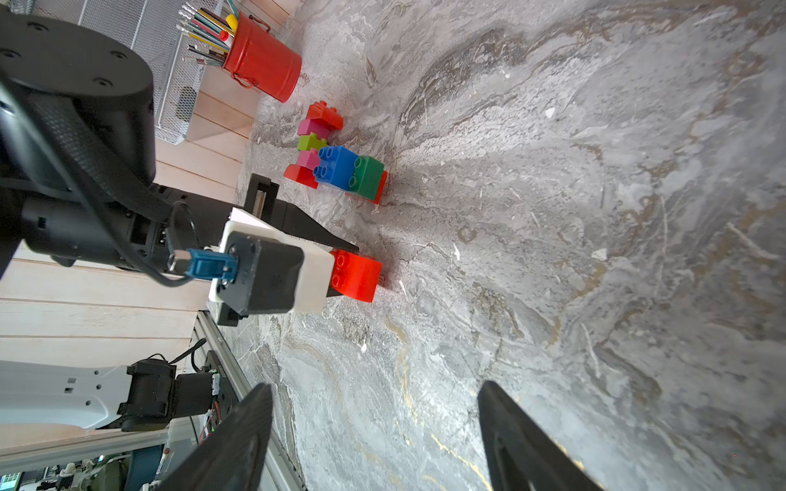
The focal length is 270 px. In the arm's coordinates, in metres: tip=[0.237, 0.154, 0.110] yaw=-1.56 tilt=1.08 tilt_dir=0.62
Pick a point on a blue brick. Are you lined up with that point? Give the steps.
Blue brick: pixel (334, 171)
Going straight down, the gripper lands at: (506, 378)
Gap right in the picture ≈ -0.100 m
Gap up in the picture ≈ 0.151 m
Picture right, in the arm's axes = (cos(yaw), sin(yaw)) = (cos(-1.56), sin(-1.56)) = (0.011, -1.000)
Picture up, in the arm's axes = (-sin(yaw), cos(yaw)) = (1.000, 0.011)
Move = gap right × picture right + gap up × picture up = -0.100 × (0.011, -1.000) + 0.151 × (1.000, 0.011) = (0.150, 0.102) m
Target = tip + move = (0.237, 0.154) + (0.150, 0.102) = (0.387, 0.256) m
Length of the move = √(0.150² + 0.102²) = 0.181 m
Lined up (within 0.02 m)? 0.181 ≥ 0.02, so no
